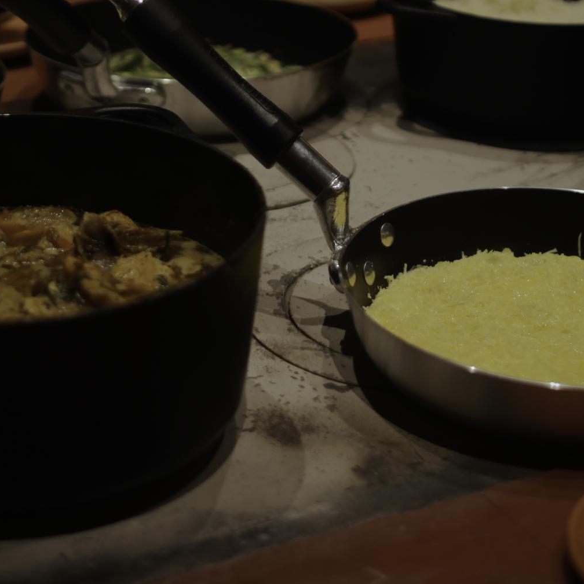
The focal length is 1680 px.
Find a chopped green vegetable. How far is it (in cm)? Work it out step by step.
Position in the image: (225, 51)
Edge pixels: (111, 64), (298, 66)
Size in pixels = sqrt((298 - 111)**2 + (66 - 64)**2) = 187 px
Actual size ~ 14.6 cm
Depth = focal length * actual size / size in pixels = 1680 * 14.6 / 187 = 131.2 cm
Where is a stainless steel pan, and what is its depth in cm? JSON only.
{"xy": [470, 235], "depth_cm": 102.2}
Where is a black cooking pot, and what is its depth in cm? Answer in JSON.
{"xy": [11, 369], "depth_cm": 75.0}
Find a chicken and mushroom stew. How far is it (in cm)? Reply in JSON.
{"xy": [4, 263], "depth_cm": 91.4}
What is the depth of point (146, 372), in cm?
78.0
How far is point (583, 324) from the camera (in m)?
0.94
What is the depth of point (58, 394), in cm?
76.1
